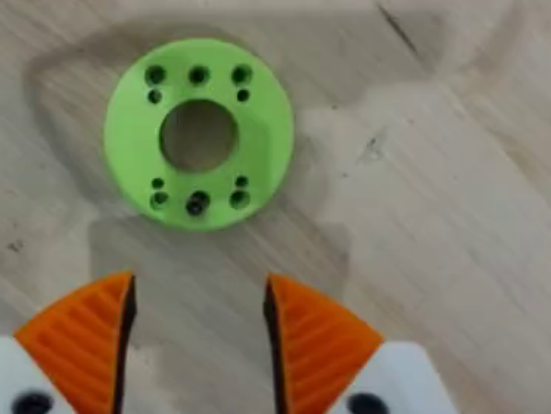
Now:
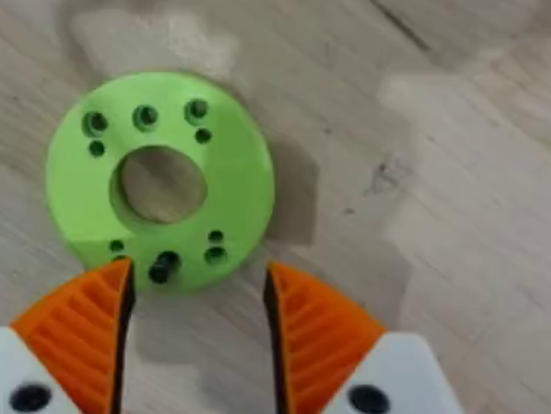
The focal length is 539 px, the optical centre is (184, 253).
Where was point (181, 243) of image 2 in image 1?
[213, 185]
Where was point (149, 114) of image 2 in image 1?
[202, 72]
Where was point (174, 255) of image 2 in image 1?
[205, 195]
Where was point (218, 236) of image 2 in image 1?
[244, 182]
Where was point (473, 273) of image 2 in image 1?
[433, 234]
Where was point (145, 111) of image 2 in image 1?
[199, 69]
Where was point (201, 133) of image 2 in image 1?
[242, 93]
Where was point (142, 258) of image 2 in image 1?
[178, 196]
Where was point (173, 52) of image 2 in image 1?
[220, 27]
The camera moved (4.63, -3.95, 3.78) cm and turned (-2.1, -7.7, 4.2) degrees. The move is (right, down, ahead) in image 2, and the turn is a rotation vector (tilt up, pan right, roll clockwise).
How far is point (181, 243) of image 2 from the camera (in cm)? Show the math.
In image 1: (213, 185)
Lens distortion: small
Corrected for the turn = (213, 185) rotated by (2.1, 7.7, -4.2) degrees = (281, 159)
Disparity in x = 281 - 181 = 100 px
Pixels from centre = 281 - 184 = 97 px
Depth = (focal length * move right - pixels from centre * move ahead) / disparity = (539 * 4.63 - 97 * 3.78) / 100 = (2495.57 - 366.66) / 100 = 2128.91 / 100 = 21.3 cm
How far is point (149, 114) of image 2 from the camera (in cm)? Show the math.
In image 1: (202, 72)
Lens distortion: small
Corrected for the turn = (202, 72) rotated by (2.1, 7.7, -4.2) degrees = (261, 44)
Disparity in x = 261 - 149 = 112 px
Pixels from centre = 261 - 184 = 77 px
Depth = (focal length * move right - pixels from centre * move ahead) / disparity = (539 * 4.63 - 77 * 3.78) / 112 = (2495.57 - 291.06) / 112 = 2204.51 / 112 = 19.7 cm
